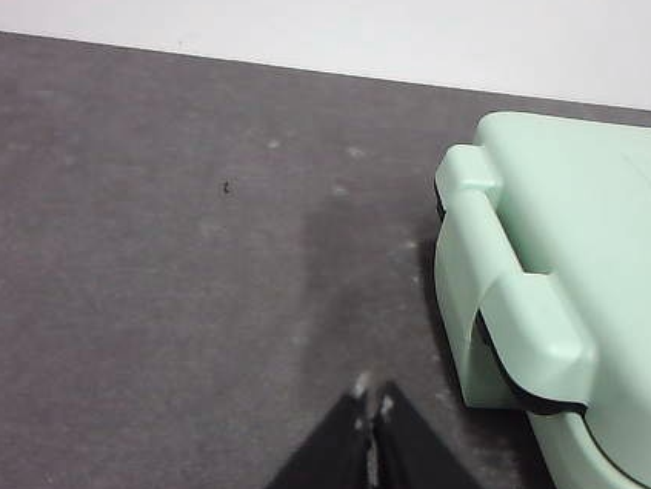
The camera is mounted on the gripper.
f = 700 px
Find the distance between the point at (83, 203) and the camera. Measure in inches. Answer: That's 16.4in.
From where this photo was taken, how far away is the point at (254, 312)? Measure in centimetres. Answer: Around 34.8cm.
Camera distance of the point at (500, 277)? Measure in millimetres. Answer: It's about 267mm away.
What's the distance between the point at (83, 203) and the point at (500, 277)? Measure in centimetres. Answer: Roughly 25.8cm in a straight line.
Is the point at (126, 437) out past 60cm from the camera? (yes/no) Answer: no
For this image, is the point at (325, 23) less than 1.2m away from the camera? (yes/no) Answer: yes
